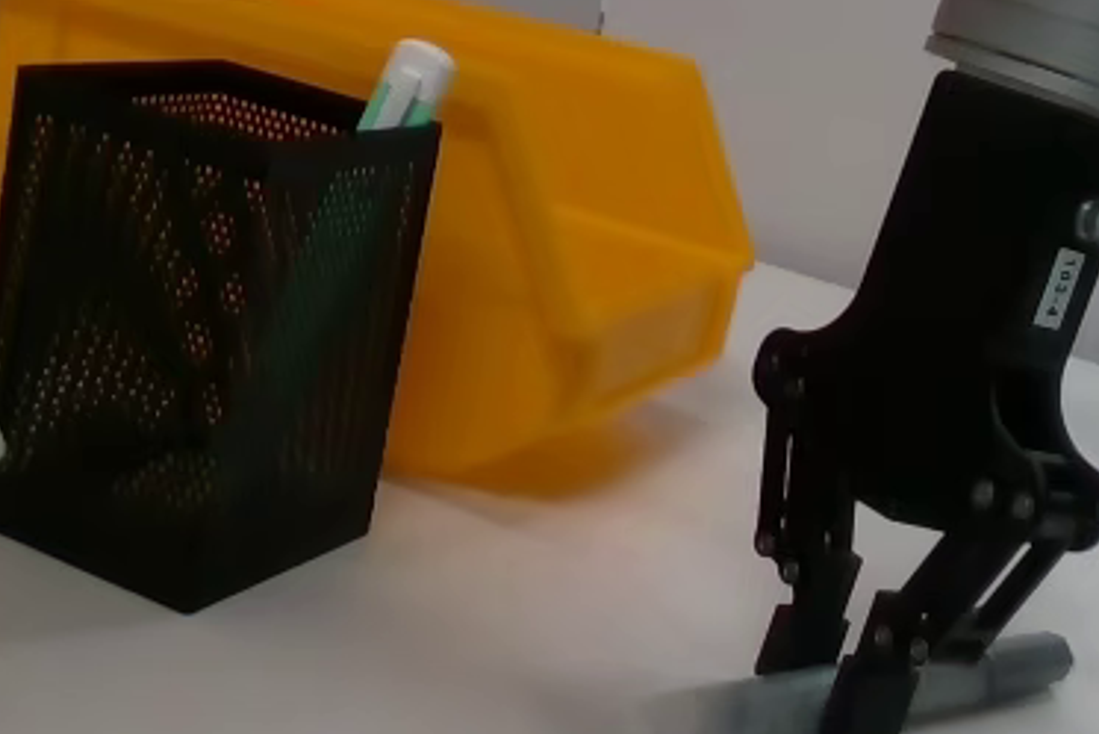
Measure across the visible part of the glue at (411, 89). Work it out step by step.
Actual span ≈ 2.2 cm
Opposite edges: (395, 127), (433, 44)
Span in the image = √((433 - 395)² + (127 - 44)²) = 91 px
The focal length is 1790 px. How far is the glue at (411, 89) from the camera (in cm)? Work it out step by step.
Distance = focal length × actual span / span in the image = 1790 × 2.2 / 91 = 43.3 cm
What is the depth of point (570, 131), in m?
0.615
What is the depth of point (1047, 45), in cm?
34.2
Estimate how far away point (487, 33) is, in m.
0.624
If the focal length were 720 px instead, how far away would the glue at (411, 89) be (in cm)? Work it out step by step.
Distance = focal length × actual span / span in the image = 720 × 2.2 / 91 = 17.4 cm
